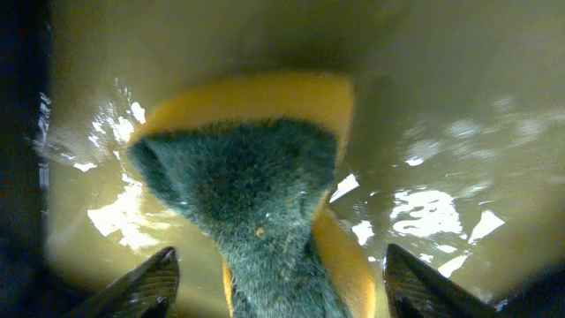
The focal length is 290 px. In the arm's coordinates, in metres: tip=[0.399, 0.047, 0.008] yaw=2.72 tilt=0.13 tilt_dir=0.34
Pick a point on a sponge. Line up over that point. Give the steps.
Sponge: pixel (236, 151)
Going straight down, the gripper lands at: (280, 261)
Offset right in the picture ≈ -0.010 m
Offset up in the picture ≈ 0.044 m
Picture right, in the arm's axes = (cos(yaw), sin(yaw)) = (cos(2.72), sin(2.72)) = (-0.912, 0.409)
Picture up, in the arm's axes = (-sin(yaw), cos(yaw)) = (-0.409, -0.912)
Move = offset right × picture right + offset up × picture up = -0.010 × (-0.912, 0.409) + 0.044 × (-0.409, -0.912) = (-0.009, -0.044) m
Goal = tip + move = (0.399, 0.047) + (-0.009, -0.044) = (0.390, 0.003) m
Distance to move = √((-0.009)² + (-0.044)²) = 0.045 m
Lined up before the move (within 0.02 m)? 0.045 ≥ 0.02, so no
